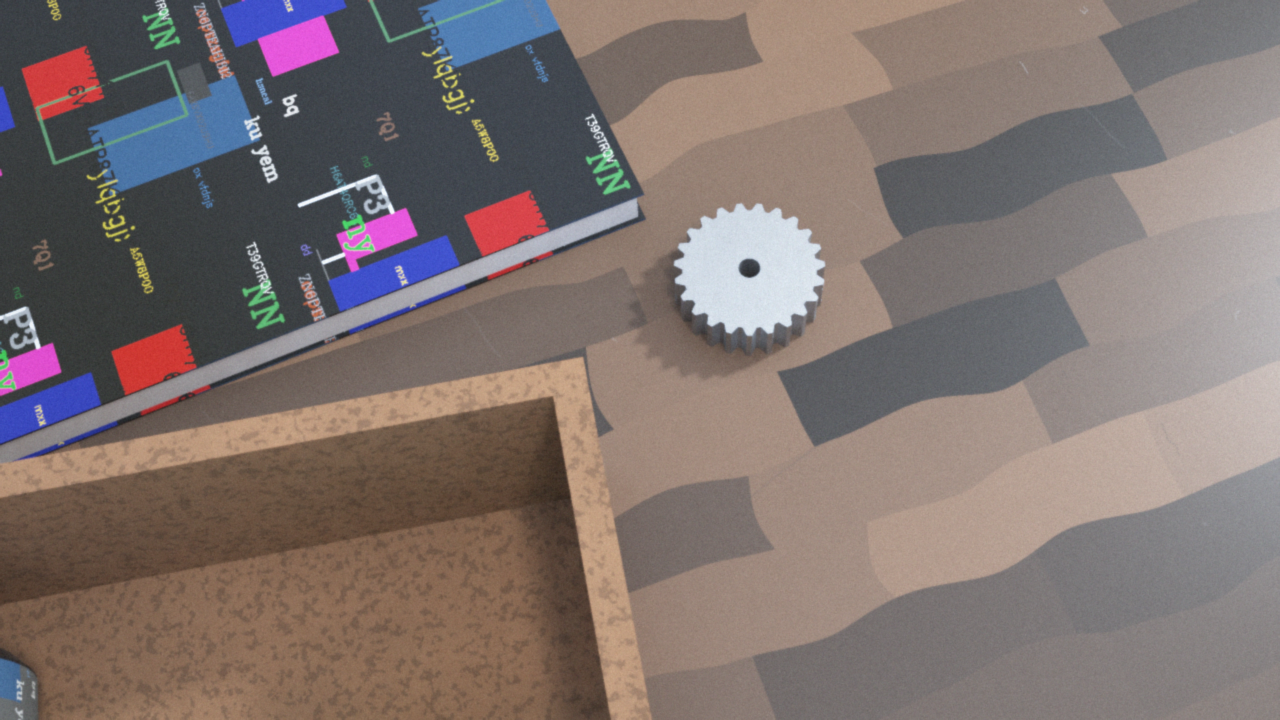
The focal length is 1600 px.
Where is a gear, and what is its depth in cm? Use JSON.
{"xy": [748, 279], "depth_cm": 48.4}
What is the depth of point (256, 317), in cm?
48.3
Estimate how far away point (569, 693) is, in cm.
44.3
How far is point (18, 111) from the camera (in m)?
0.518
